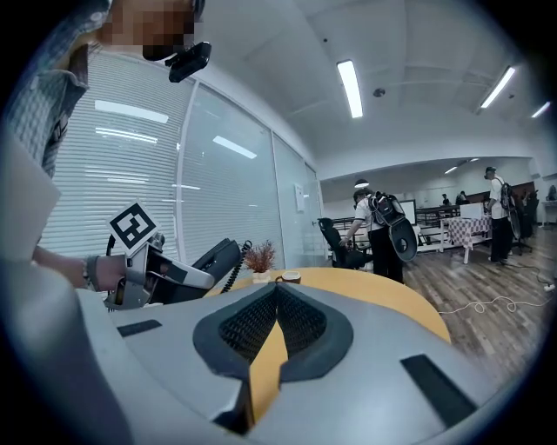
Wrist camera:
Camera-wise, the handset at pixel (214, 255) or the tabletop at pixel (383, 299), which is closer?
the handset

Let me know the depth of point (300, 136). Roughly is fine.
2.57 m

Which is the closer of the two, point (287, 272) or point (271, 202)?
point (287, 272)

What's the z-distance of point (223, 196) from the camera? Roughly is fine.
0.93 m

